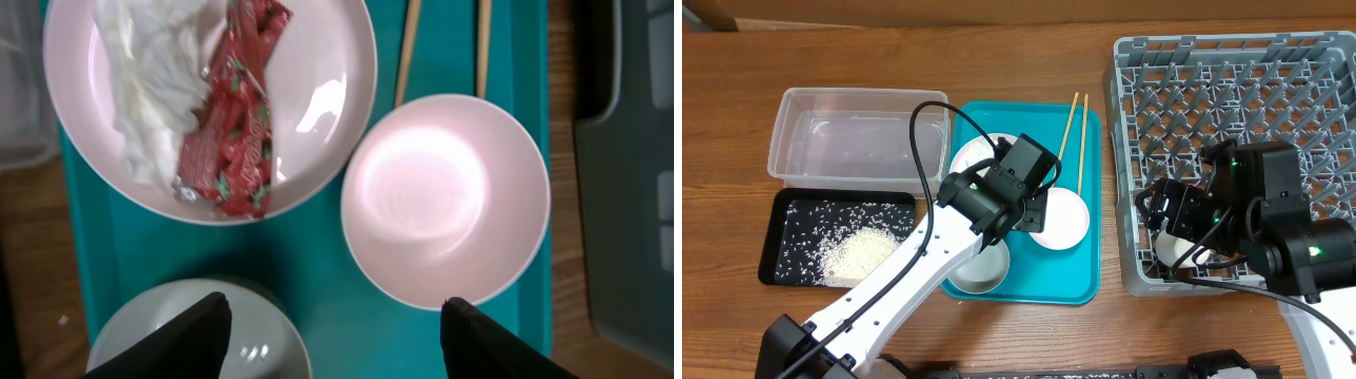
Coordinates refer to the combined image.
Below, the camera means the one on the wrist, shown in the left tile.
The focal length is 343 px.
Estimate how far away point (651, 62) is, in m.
0.193
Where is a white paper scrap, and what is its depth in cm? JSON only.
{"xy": [141, 90], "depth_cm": 18.9}
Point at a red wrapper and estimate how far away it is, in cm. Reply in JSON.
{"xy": [227, 116], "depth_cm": 18.6}
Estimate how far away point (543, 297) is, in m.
0.236
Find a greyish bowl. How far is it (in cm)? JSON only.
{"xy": [244, 324], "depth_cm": 21.8}
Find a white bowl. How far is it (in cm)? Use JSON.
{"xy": [441, 200], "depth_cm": 22.7}
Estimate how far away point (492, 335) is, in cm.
7.0
